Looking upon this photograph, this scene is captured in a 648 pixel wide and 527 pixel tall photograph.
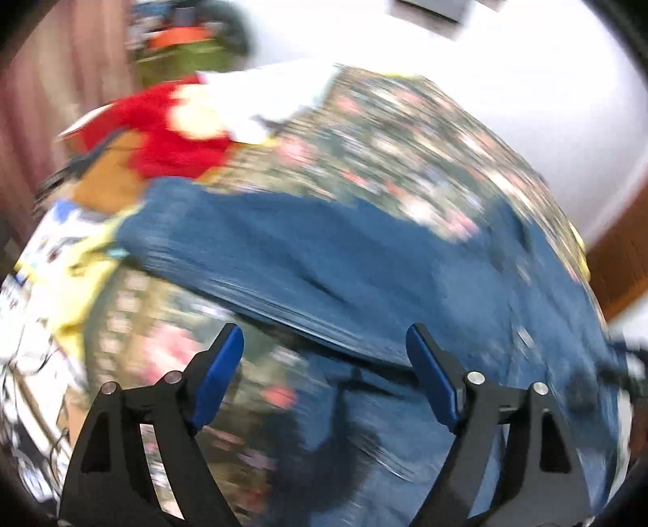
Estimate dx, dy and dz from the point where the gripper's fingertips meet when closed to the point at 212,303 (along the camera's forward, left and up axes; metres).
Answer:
(0.042, 0.084, 0.004)

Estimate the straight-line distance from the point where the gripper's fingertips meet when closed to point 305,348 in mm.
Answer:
71

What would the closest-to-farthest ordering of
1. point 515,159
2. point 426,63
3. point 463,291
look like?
point 463,291, point 515,159, point 426,63

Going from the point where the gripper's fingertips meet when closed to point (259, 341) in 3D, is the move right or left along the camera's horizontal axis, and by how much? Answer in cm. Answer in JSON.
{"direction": "left", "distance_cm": 4.9}

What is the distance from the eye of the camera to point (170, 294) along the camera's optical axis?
0.529 feet

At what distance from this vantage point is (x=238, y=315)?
6.99 inches

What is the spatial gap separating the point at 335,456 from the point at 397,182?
13.64 inches

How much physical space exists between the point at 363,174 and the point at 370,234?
0.125 m

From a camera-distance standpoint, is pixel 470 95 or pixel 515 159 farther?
pixel 470 95

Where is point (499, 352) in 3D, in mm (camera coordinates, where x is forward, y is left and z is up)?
(206, -187, -97)

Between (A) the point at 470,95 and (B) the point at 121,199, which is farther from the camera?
(A) the point at 470,95

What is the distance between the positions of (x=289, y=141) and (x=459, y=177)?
26.3 cm

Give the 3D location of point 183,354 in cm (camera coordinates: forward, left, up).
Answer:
(14.9, 10.2, -6.7)

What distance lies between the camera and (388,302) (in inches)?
8.70

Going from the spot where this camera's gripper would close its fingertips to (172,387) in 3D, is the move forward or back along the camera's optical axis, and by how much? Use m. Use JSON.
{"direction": "back", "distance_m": 0.068}

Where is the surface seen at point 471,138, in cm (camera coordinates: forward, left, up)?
(53.4, -39.9, 33.4)

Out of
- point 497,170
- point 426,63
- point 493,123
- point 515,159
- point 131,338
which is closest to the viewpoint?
point 131,338

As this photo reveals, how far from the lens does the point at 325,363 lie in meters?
0.188

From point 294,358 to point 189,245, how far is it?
121mm

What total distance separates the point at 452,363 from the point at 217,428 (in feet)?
0.544

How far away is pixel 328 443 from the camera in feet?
0.519

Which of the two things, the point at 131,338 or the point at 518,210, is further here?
the point at 518,210

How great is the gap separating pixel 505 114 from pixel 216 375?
1711 mm

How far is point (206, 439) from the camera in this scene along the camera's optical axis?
13.6cm

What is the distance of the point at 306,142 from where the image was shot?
314 mm

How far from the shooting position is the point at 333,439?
162 millimetres

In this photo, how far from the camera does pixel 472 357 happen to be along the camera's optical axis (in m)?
0.210
